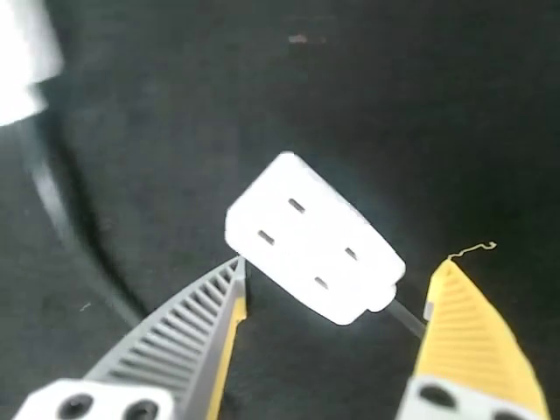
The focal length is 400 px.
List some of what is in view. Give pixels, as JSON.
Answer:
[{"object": "outlet socket", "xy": [310, 253]}]

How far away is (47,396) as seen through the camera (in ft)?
0.233

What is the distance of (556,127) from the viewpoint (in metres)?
0.119

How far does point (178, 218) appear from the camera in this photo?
0.130 metres

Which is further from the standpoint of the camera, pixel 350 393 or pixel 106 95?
pixel 350 393

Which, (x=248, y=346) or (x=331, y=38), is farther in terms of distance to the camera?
(x=248, y=346)

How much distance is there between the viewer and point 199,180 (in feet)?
0.410

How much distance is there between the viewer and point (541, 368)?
5.94 inches

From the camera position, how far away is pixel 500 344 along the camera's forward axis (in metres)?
0.089

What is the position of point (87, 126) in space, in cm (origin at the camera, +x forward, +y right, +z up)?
(11.9, -5.5, 2.4)

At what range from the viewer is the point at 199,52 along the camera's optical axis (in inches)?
4.42

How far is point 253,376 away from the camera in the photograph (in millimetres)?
152

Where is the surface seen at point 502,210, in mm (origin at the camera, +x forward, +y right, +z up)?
(128, 74, -2)

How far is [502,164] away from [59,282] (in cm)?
15.0

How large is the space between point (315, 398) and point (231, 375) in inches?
1.35

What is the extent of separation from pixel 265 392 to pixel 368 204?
0.085 meters

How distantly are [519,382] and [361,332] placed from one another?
7.0 centimetres

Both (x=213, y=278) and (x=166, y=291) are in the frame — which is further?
(x=166, y=291)
